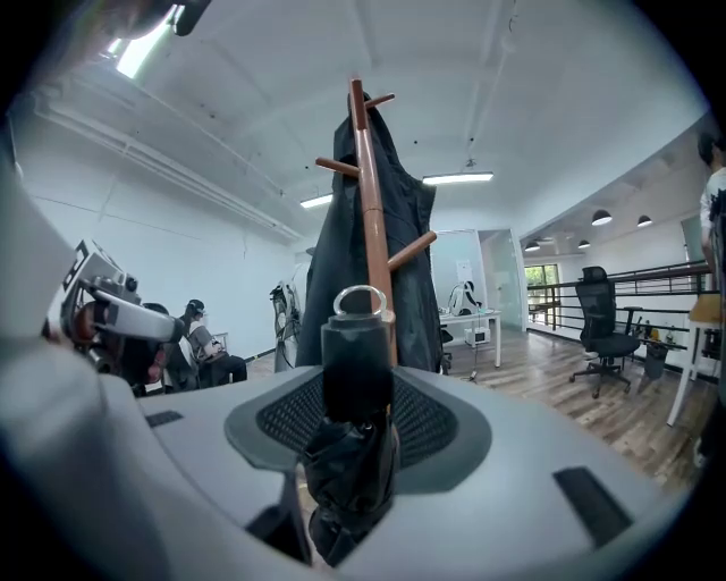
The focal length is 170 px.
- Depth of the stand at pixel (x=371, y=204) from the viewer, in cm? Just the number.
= 25.4
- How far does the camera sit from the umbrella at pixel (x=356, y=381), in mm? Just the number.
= 98
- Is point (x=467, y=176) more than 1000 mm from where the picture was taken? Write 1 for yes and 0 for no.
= 1
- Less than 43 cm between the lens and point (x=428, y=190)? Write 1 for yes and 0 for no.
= 1
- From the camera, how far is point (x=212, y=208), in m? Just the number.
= 2.249
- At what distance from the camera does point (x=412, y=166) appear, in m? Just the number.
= 2.963
